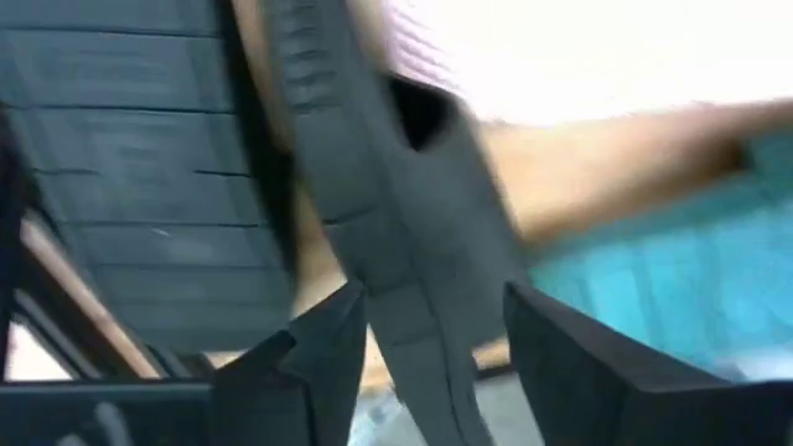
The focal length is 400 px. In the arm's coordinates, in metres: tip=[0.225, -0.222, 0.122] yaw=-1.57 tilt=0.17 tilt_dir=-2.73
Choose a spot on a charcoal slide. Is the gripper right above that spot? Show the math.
Charcoal slide: at (415, 323)
Where the gripper would land: (424, 242)
Error right in the image ≈ -0.004 m
Error up in the image ≈ -0.029 m
Image right, in the arm's axes = (cos(yaw), sin(yaw)) = (cos(-1.57), sin(-1.57)) = (0.001, -1.000)
Image up, in the arm's axes = (-sin(yaw), cos(yaw)) = (1.000, 0.001)
Move = error right × image right + error up × image up = -0.004 × (0.001, -1.000) + (-0.029) × (1.000, 0.001) = (-0.029, 0.004) m
New position = tip + move = (0.225, -0.222) + (-0.029, 0.004) = (0.196, -0.218) m
Length of the move = √((-0.029)² + 0.004²) = 0.029 m
Lined up (within 0.02 m)? 0.029 ≥ 0.02, so no
